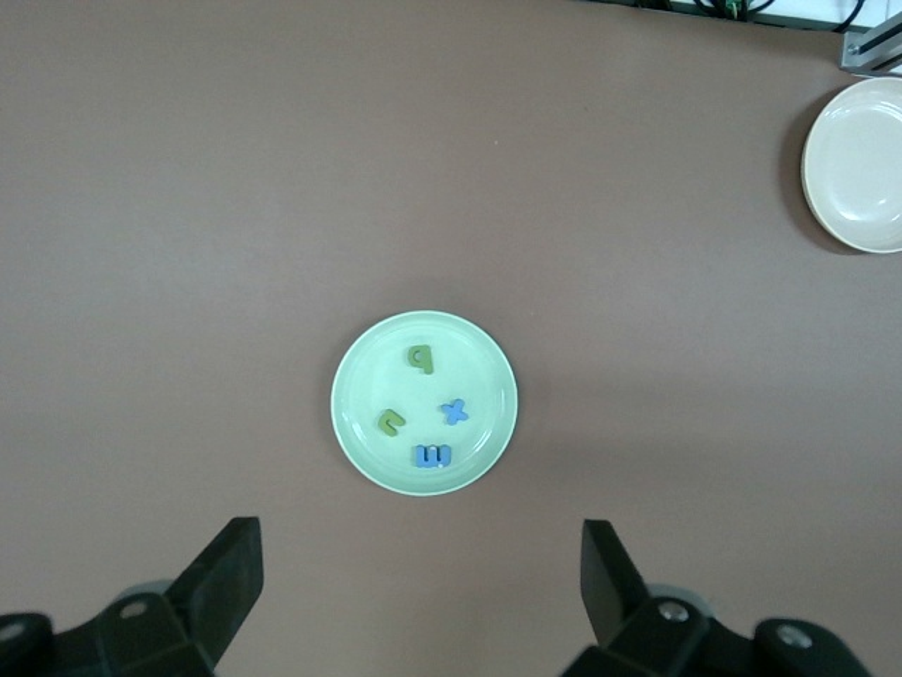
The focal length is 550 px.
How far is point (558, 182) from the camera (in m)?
0.61
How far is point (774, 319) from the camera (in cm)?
64.7
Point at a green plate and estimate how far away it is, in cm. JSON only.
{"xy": [479, 367], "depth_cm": 61.0}
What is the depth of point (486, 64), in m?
0.60
